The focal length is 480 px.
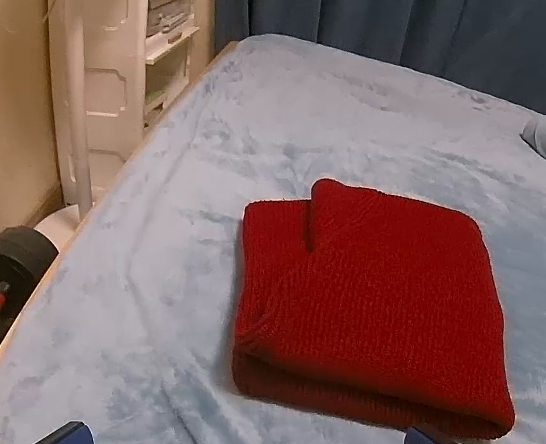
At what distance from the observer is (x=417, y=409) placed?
363 mm

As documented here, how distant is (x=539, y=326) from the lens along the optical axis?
0.530 m

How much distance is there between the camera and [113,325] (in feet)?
1.342

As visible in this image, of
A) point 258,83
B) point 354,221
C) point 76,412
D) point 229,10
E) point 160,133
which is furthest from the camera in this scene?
point 229,10

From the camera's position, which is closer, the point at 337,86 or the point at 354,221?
the point at 354,221

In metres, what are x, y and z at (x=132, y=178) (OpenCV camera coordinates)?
(-0.189, -0.064, 0.632)

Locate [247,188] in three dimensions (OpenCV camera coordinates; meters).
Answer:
(-0.033, -0.045, 0.642)

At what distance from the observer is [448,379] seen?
1.178ft

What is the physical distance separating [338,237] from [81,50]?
28.52 inches

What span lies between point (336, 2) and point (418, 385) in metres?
1.301

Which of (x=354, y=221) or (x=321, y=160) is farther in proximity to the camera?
(x=321, y=160)

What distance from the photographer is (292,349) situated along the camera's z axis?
0.350 m

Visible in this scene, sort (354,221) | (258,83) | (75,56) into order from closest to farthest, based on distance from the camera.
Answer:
(354,221)
(75,56)
(258,83)

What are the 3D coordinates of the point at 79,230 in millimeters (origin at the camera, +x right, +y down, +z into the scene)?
(-225, 4, 532)

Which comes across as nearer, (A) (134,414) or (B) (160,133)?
(A) (134,414)

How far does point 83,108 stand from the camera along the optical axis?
0.966m

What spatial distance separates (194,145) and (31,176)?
0.608 meters

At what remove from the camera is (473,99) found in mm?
1314

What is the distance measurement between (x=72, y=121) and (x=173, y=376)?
2.562 ft

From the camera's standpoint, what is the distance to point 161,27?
118.2 centimetres

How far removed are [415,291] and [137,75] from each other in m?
0.905

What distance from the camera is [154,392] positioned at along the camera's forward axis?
354 mm

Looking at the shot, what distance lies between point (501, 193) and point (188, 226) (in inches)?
23.06
